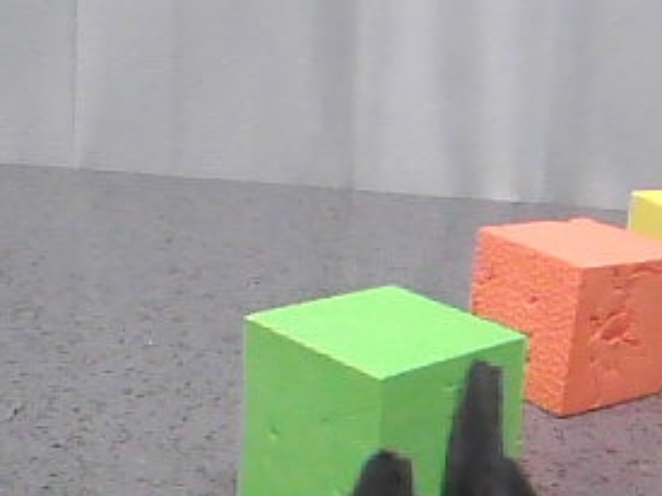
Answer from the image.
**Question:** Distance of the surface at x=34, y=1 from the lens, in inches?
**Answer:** Looks like 30.4 in.

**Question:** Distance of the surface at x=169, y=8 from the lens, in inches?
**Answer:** Looks like 30.1 in.

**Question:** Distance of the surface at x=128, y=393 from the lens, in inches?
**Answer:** Looks like 17.4 in.

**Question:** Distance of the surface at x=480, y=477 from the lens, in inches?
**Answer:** Looks like 4.3 in.

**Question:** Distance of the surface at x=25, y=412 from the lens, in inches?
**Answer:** Looks like 16.6 in.

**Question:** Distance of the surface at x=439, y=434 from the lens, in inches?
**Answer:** Looks like 12.8 in.

